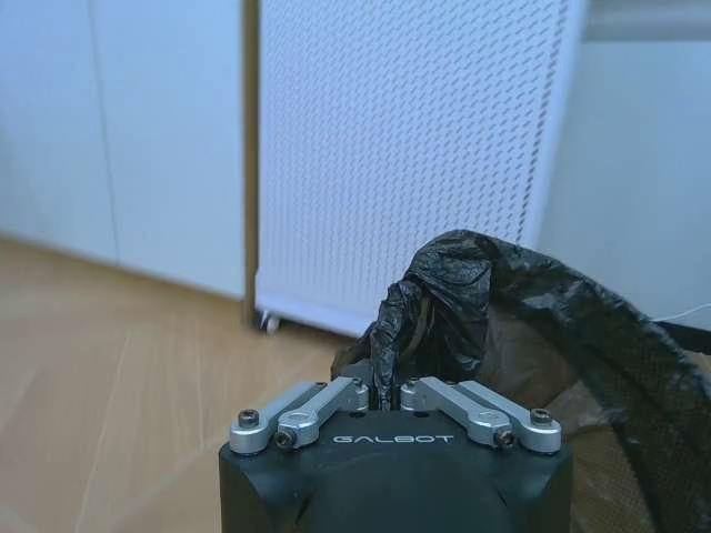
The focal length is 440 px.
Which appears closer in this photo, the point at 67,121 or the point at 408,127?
the point at 408,127

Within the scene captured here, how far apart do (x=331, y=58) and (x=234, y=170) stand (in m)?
0.295

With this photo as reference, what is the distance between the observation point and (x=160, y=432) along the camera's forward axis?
0.666 meters

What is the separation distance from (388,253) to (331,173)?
7.22 inches

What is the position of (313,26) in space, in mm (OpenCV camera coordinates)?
(-75, -430, 757)

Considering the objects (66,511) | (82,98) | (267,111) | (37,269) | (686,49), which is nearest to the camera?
(66,511)

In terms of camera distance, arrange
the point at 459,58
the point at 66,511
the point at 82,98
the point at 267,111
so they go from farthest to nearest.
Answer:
the point at 82,98
the point at 267,111
the point at 459,58
the point at 66,511

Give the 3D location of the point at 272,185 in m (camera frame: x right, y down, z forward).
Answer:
(-0.170, -0.175, 0.882)

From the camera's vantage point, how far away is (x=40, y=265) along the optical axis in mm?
1261

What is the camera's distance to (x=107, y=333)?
93.3 cm

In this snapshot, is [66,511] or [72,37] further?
[72,37]

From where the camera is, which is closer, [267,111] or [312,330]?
[267,111]

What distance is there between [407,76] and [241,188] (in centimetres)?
39.8

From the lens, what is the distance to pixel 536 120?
659mm

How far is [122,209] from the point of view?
3.461 feet

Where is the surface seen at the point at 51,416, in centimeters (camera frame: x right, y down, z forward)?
(-47.7, 22.5, 67.9)

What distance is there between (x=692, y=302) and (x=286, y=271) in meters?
0.963

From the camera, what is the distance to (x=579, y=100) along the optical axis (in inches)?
40.42

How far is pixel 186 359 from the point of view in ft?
2.835

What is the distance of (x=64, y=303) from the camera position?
1.047 m

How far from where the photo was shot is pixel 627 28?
95.6 centimetres

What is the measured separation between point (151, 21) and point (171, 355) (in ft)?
2.215

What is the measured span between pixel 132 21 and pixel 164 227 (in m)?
0.429
